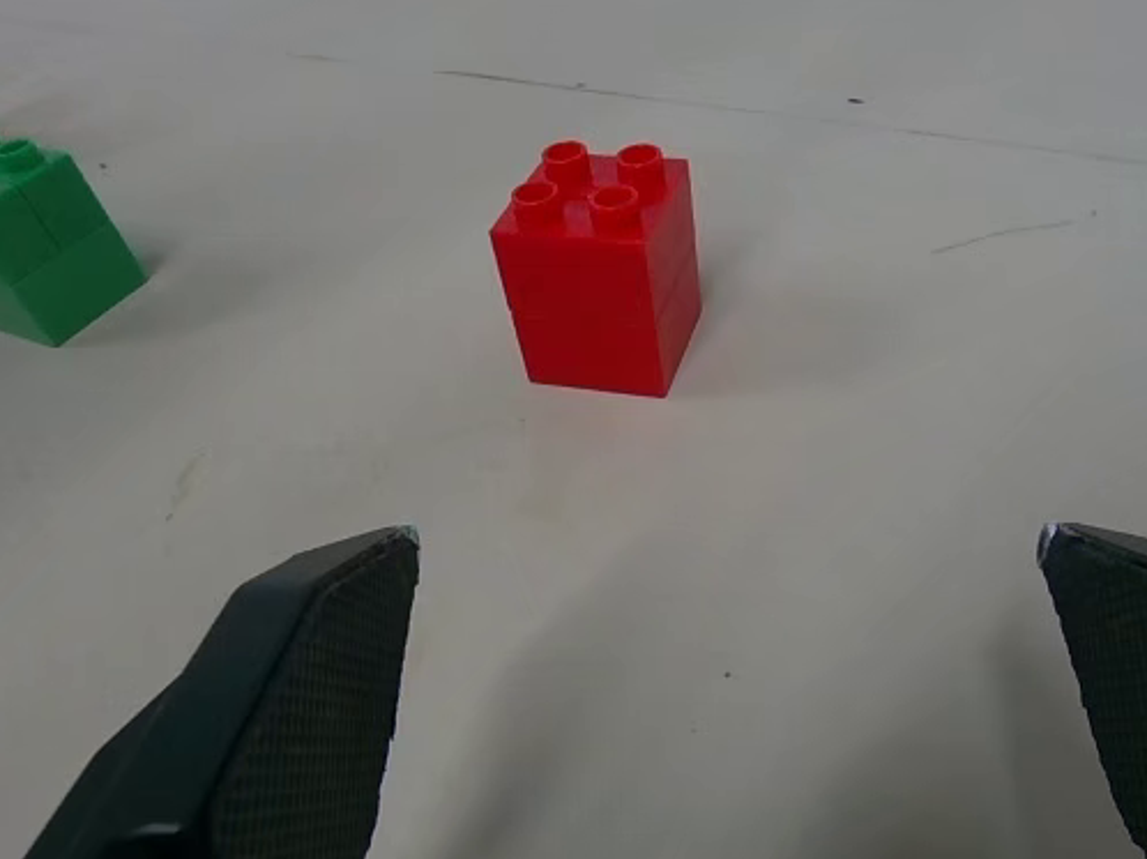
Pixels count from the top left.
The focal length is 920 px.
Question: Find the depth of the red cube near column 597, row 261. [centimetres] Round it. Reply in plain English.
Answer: From the lens, the red cube near column 597, row 261 is about 16 centimetres away.

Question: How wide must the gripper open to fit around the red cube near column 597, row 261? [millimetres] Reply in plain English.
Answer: For the red cube near column 597, row 261, the width is 39 millimetres.

